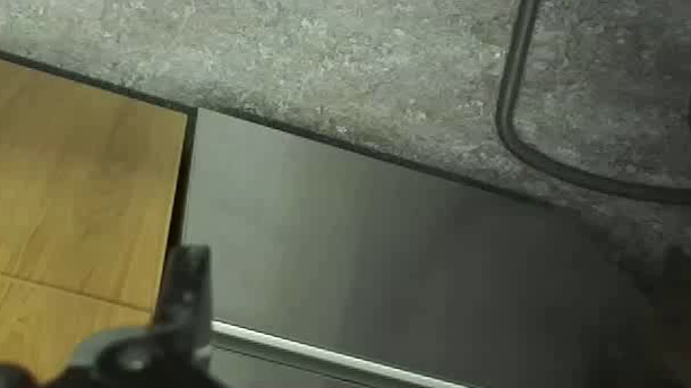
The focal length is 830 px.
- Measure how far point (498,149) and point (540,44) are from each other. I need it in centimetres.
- About 18.7 cm.
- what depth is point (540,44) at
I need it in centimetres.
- It's 135.3 cm away.
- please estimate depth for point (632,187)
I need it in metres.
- 1.469 m, roughly.
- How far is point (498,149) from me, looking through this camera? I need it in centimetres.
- About 142.6 cm.
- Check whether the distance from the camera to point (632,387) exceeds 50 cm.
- yep
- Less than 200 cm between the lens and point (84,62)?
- yep
